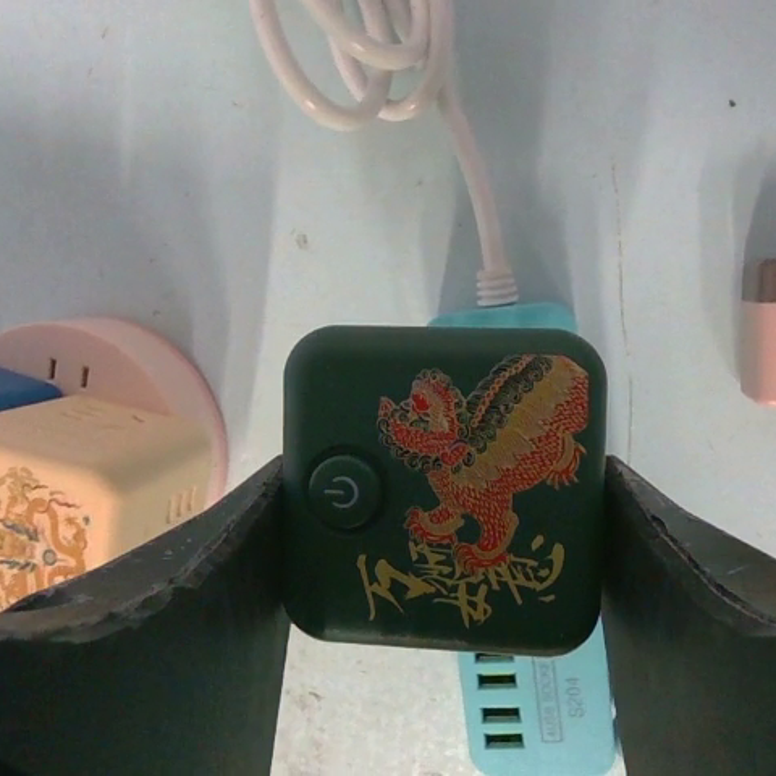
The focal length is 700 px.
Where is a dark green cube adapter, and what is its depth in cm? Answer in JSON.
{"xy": [445, 419], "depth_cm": 11.6}
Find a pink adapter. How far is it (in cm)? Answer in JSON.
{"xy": [97, 356], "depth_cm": 23.6}
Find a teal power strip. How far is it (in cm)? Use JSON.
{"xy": [535, 699], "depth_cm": 22.7}
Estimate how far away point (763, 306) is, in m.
0.204
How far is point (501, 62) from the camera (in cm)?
23.0
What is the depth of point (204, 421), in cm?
24.9
